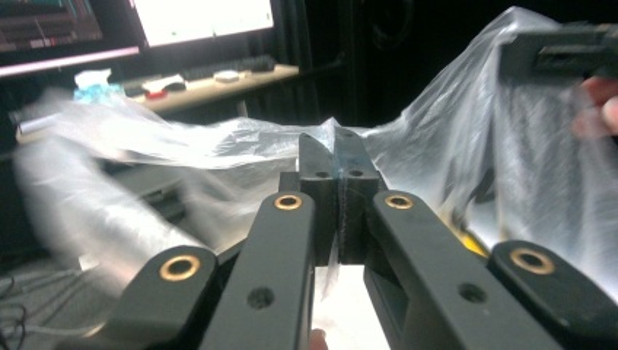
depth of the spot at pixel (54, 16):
1.16 metres
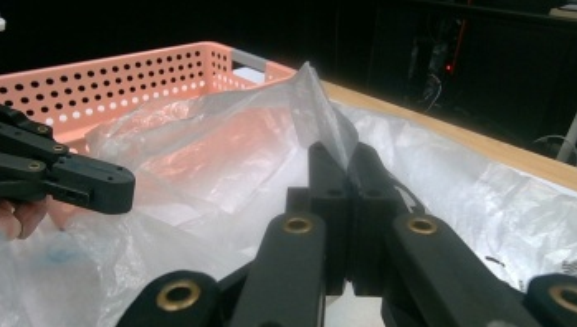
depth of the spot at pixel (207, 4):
1.08 metres
